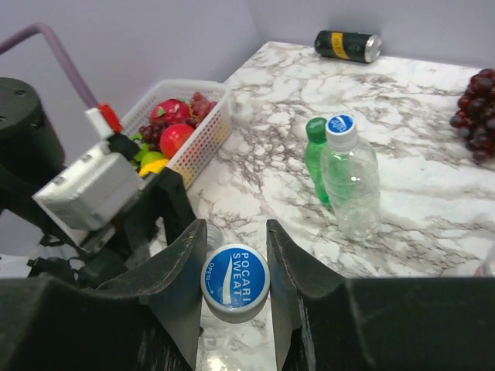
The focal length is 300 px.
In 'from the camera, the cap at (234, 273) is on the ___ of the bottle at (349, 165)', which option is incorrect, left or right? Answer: right
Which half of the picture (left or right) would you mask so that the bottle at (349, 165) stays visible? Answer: left
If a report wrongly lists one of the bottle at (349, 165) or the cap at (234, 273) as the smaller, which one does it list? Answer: the bottle
